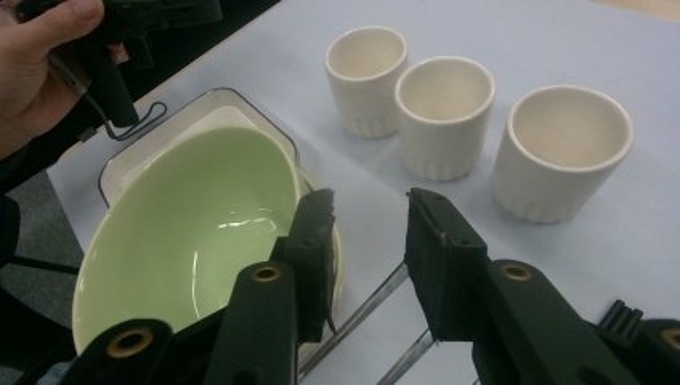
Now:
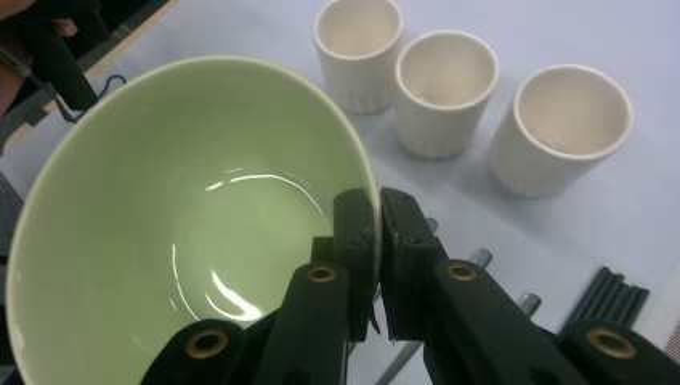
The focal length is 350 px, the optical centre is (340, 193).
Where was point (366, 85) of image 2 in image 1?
[372, 108]
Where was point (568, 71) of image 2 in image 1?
[565, 90]
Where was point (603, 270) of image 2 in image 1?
[617, 303]
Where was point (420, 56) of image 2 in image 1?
[422, 80]
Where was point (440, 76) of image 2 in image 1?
[443, 101]
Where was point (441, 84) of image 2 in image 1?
[446, 109]
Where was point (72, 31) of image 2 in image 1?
[124, 58]
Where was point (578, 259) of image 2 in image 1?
[589, 289]
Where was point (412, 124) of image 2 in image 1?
[412, 141]
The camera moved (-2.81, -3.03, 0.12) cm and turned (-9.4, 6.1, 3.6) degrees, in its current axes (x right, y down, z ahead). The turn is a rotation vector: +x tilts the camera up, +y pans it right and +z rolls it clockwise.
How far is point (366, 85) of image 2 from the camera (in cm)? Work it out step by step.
In image 1: (372, 108)
Lens distortion: small
Without the rotation = (372, 108) rotated by (9.4, -6.1, -3.6) degrees = (328, 44)
Parallax in y = 44 - 85 = -41 px
Pixels from centre = 44 - 193 = -149 px
Depth = (focal length * move down - pixels from centre * move ahead) / parallax = (350 * (-3.03) - (-149) * 0.12) / (-41) = (-1060.5 - (-17.88)) / (-41) = -1042.62 / (-41) = 25.4 cm
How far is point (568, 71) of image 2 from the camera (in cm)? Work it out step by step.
In image 1: (565, 90)
Lens distortion: small
Without the rotation = (565, 90) rotated by (9.4, -6.1, -3.6) degrees = (520, 19)
Parallax in y = 19 - 71 = -52 px
Pixels from centre = 19 - 193 = -174 px
Depth = (focal length * move down - pixels from centre * move ahead) / parallax = (350 * (-3.03) - (-174) * 0.12) / (-52) = (-1060.5 - (-20.88)) / (-52) = -1039.62 / (-52) = 20.0 cm
